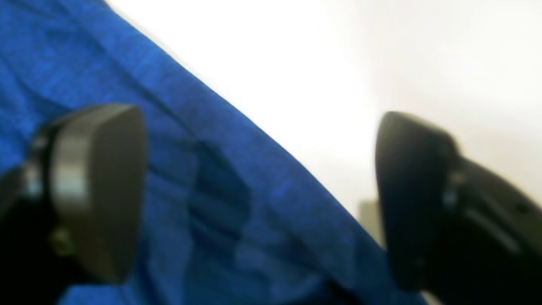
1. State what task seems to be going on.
Handling or folding cloth.
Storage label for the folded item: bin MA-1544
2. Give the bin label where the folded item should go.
The folded item should go in bin MA-1544.
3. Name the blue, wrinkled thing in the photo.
A piece of fabric.
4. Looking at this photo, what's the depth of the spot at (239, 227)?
about 6 inches
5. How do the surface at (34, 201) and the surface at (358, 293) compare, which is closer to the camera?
the surface at (34, 201)
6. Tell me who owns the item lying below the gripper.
Can't tell from the photo.
